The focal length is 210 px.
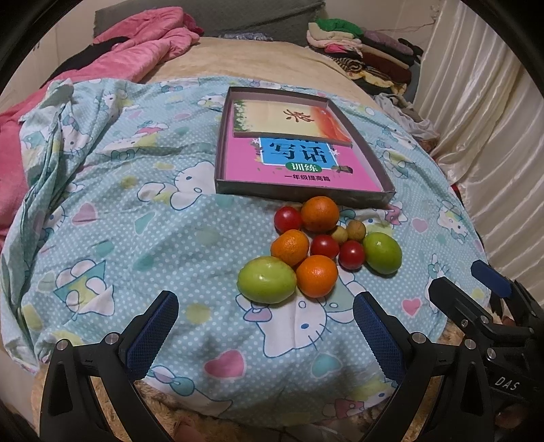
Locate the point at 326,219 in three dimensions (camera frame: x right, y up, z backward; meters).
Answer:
(0.060, 0.014, -0.208)

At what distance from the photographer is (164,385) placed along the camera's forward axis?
123mm

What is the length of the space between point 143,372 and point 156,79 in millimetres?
702

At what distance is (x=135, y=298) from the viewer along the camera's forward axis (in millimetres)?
149

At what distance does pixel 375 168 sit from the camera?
273 millimetres

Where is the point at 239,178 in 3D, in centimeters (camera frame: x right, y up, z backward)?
(-3.4, 6.5, -24.3)

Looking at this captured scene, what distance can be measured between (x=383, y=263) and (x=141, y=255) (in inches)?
9.47

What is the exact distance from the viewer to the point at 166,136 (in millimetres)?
248

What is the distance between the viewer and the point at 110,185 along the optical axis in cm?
19.1

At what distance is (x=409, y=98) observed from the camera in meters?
1.195

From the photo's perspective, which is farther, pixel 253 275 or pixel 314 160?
pixel 314 160

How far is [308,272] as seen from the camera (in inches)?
7.18

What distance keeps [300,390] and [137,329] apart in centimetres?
14.7

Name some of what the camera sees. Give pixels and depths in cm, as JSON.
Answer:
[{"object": "large green fruit", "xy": [267, 279], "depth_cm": 16.5}, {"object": "blue cartoon-cat sheet", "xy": [143, 218], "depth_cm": 19.4}, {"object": "pink workbook", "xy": [306, 170], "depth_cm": 27.0}, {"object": "shallow cardboard tray", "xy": [299, 196], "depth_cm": 22.0}]

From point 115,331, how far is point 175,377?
0.064 m

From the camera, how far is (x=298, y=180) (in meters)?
0.254

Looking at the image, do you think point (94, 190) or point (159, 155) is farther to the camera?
point (159, 155)

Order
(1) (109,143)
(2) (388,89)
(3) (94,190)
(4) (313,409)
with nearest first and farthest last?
1. (4) (313,409)
2. (3) (94,190)
3. (1) (109,143)
4. (2) (388,89)
